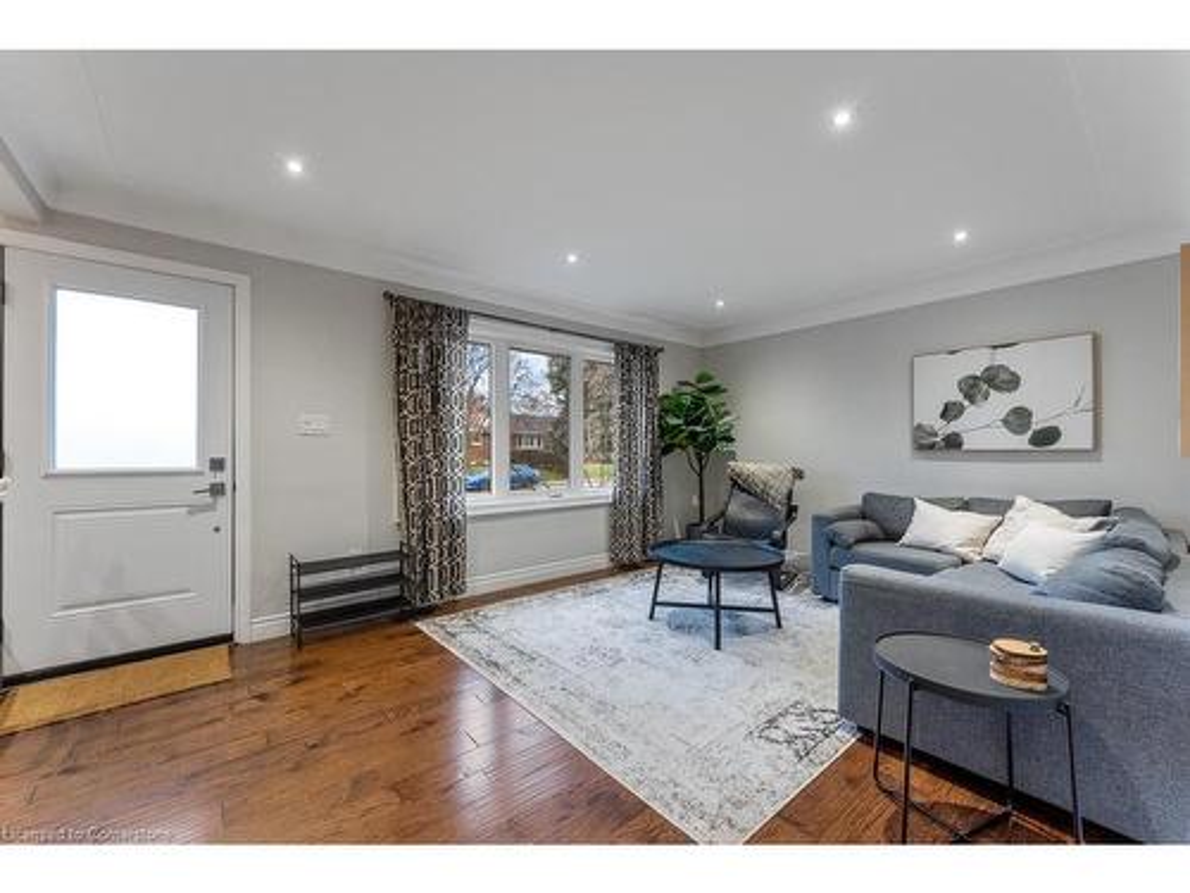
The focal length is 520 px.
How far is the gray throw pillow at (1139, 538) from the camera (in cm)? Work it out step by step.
Edge pixels: (1109, 523), (1180, 556)
Actual span ≈ 36.0 cm
Span in pixels = √((1180 − 1109)² + (556 − 523)²) = 78 px
Distance = focal length × actual span / span in pixels = 520 × 36.0 / 78 = 240.0 cm
